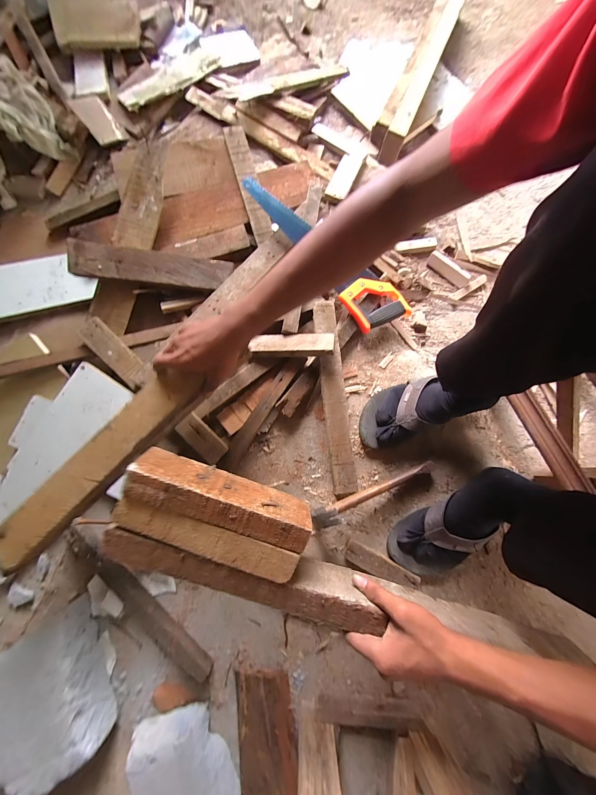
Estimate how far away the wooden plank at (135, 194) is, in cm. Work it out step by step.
Endpoints: (156, 140), (132, 248)
Real span ≈ 23.7 cm
Span in pixels = √((156 - 132)² + (248 - 140)²) = 111 px
Focal length ≈ 270 px
Depth = focal length × real span / span in pixels = 270 × 23.7 / 111 = 57.6 cm
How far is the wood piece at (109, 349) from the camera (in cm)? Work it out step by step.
Endpoints: (84, 324), (144, 382)
Real span ≈ 16.0 cm
Span in pixels = √((144 - 84)² + (382 - 324)²) = 83 px
Depth = focal length × real span / span in pixels = 270 × 16.0 / 83 = 52.0 cm
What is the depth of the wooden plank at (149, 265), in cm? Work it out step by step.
Endpoints: (67, 256), (225, 280)
Real span ≈ 32.9 cm
Span in pixels = √((225 - 67)² + (280 - 256)²) = 160 px
Depth = focal length × real span / span in pixels = 270 × 32.9 / 160 = 55.5 cm
